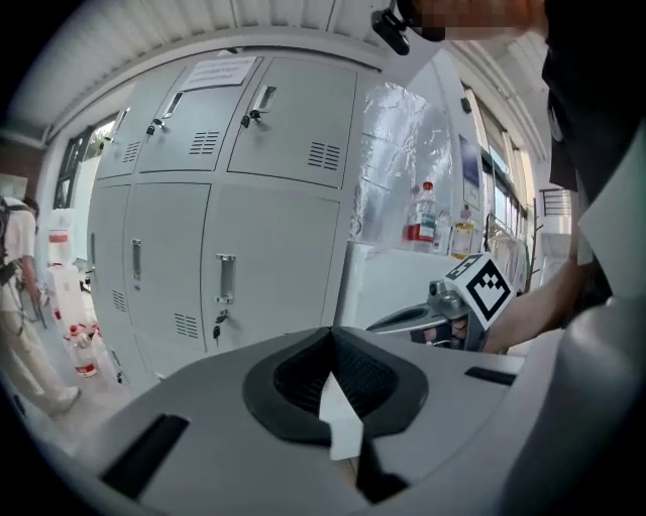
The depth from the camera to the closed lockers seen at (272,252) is 298 mm.
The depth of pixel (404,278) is 313 mm.
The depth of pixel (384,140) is 396 mm.
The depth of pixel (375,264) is 298 mm.
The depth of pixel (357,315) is 305 mm.
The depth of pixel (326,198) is 311 mm.
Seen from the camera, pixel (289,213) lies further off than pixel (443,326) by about 162 mm.
